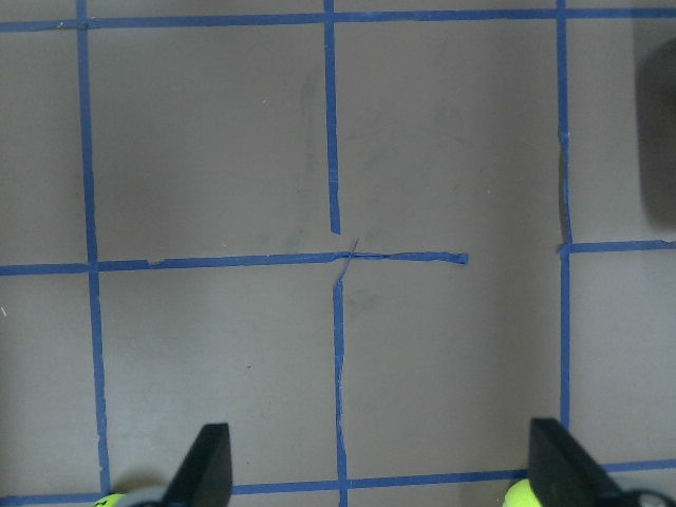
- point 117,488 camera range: 49.7 cm
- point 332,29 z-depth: 48.8 cm
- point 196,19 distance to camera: 48.2 cm
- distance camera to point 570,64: 49.8 cm
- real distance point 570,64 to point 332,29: 24.6 cm
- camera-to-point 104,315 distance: 49.0 cm
